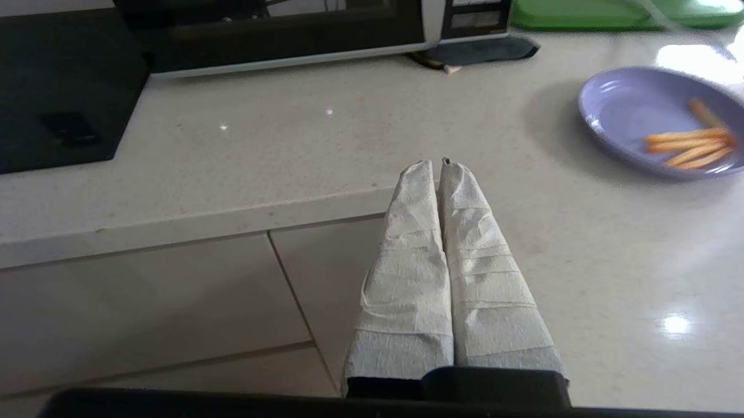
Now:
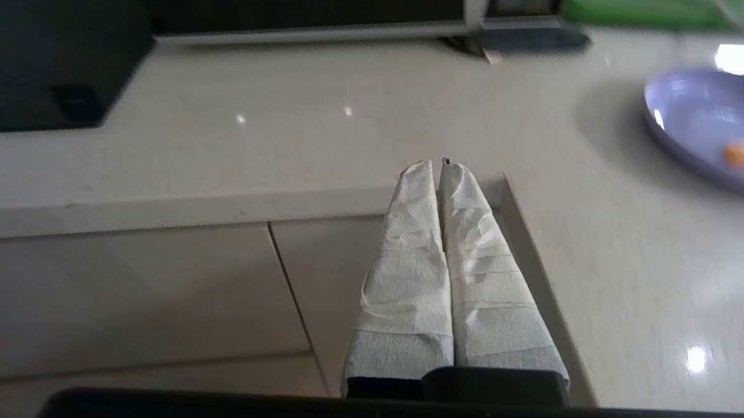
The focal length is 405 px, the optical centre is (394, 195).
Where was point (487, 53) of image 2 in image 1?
[447, 65]
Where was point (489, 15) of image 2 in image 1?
[445, 34]
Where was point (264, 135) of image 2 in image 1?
[258, 156]
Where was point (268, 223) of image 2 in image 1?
[267, 231]
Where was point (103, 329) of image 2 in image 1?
[125, 337]
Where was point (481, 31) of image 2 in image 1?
[440, 45]
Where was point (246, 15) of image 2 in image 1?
[232, 49]
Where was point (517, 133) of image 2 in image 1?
[475, 138]
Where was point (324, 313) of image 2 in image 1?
[321, 306]
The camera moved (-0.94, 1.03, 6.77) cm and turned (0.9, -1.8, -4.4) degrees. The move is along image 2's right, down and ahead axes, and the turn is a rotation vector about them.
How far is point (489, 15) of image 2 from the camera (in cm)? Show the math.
In image 1: (445, 34)
Lens distortion: small
Corrected for the turn = (445, 34) rotated by (-0.9, 1.8, 4.4) degrees = (470, 45)
Parallax in y = 45 - 15 = 30 px
Pixels from centre = 45 - 195 = -150 px
Depth = (focal length · move down - pixels from centre · move ahead) / parallax = (405 · 1.03 - (-150) · 6.77) / 30 = (417.15 - (-1015.5)) / 30 = 1432.65 / 30 = 47.8 cm
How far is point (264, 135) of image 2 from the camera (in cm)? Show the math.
In image 1: (258, 156)
Lens distortion: small
Corrected for the turn = (258, 156) rotated by (-0.9, 1.8, 4.4) degrees = (275, 153)
Parallax in y = 153 - 135 = 18 px
Pixels from centre = 153 - 195 = -42 px
Depth = (focal length · move down - pixels from centre · move ahead) / parallax = (405 · 1.03 - (-42) · 6.77) / 18 = (417.15 - (-284.34)) / 18 = 701.49 / 18 = 39.0 cm
